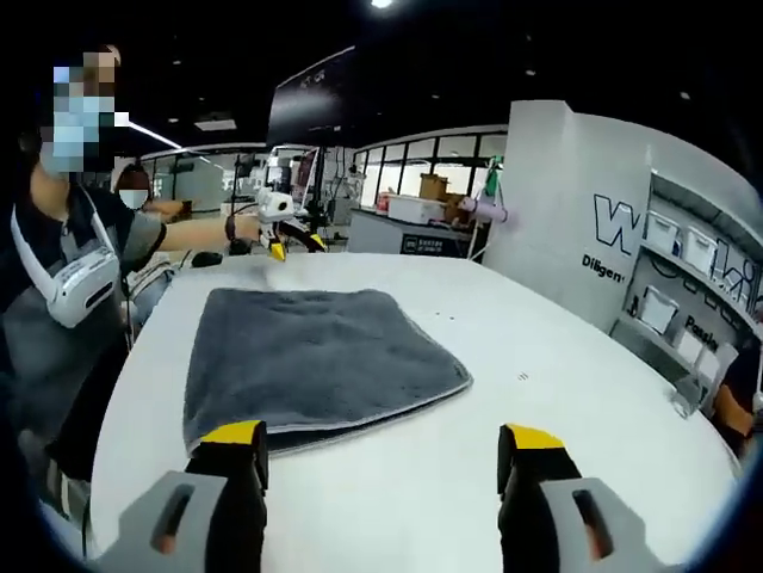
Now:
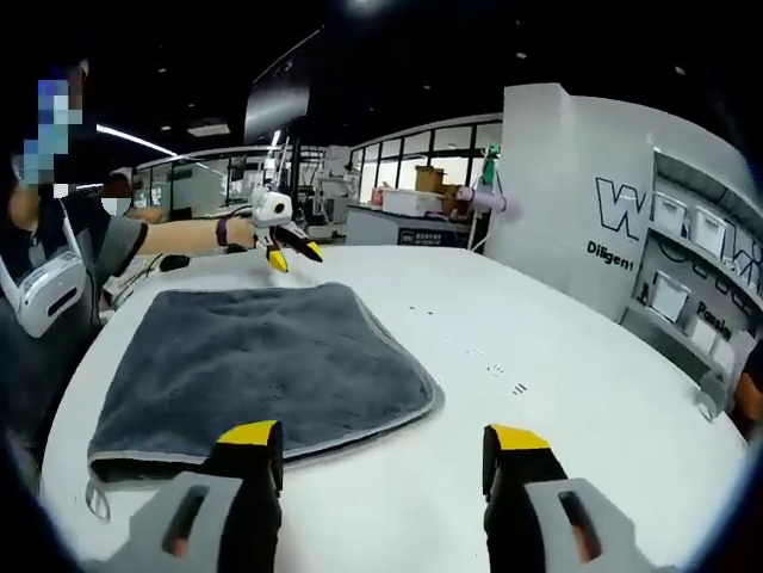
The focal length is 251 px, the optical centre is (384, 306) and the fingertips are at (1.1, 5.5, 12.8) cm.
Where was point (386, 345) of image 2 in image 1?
[426, 341]
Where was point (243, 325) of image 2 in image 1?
[309, 323]
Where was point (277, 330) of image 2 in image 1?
[343, 328]
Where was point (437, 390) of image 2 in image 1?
[469, 374]
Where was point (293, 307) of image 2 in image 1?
[347, 309]
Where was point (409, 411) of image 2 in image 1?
[447, 389]
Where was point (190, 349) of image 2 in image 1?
[260, 342]
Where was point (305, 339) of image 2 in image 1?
[366, 336]
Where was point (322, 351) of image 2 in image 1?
[382, 345]
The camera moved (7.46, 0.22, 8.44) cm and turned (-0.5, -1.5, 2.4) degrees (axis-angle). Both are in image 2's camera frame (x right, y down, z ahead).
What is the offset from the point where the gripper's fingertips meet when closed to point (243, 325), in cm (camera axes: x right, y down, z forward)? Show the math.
In image 1: (309, 323)
Lens distortion: too large to triangulate
Estimated depth ≈ 28.4 cm
Right of the camera ≈ -17.9 cm
Down from the camera ≈ 2.4 cm
Offset = (right, down, depth) - fingertips = (-17.9, 2.4, 28.4) - (1.1, 5.5, 12.8) = (-19.0, -3.1, 15.6) cm
Between the fingers? no
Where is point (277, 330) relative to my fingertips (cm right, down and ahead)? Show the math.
In image 1: (343, 328)
Lens distortion: too large to triangulate
Estimated depth ≈ 28.4 cm
Right of the camera ≈ -13.0 cm
Down from the camera ≈ 2.8 cm
Offset = (right, down, depth) - fingertips = (-13.0, 2.8, 28.4) - (1.1, 5.5, 12.8) = (-14.1, -2.7, 15.6) cm
Between the fingers? no
